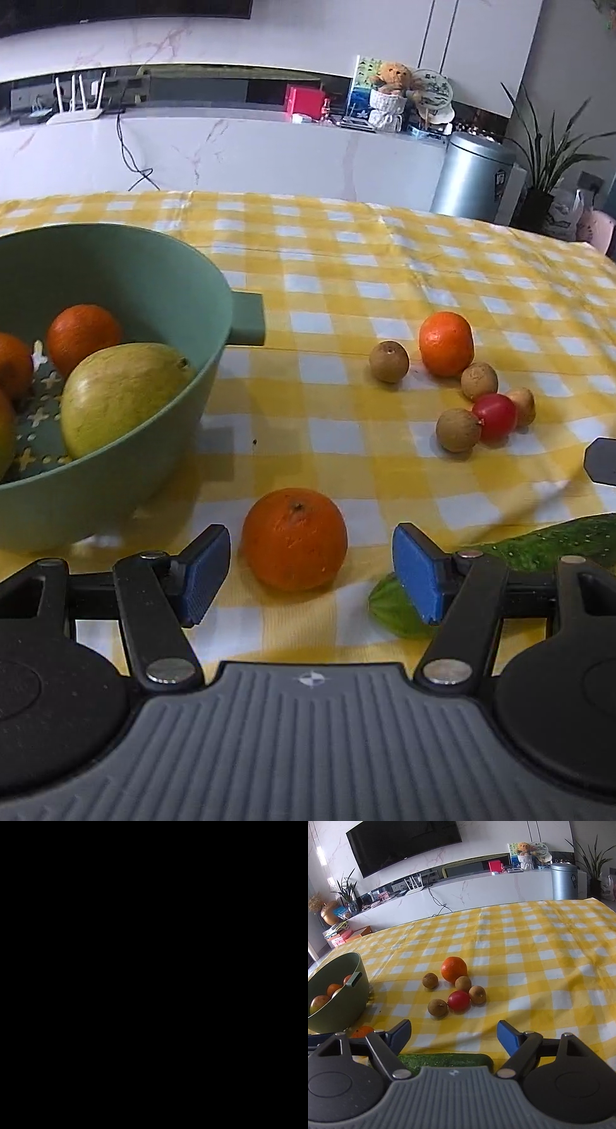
point <568, 861>/the cucumber located at <448, 1060> farther from lens: point <568, 861>
measured distance the cucumber located at <448, 1060> to point <529, 1049> (inches): 4.6
point <563, 849> depth from viewpoint (inches): 51.7
depth of point <425, 952> (inches): 16.3
depth reading for point <426, 896> (inches): 64.8
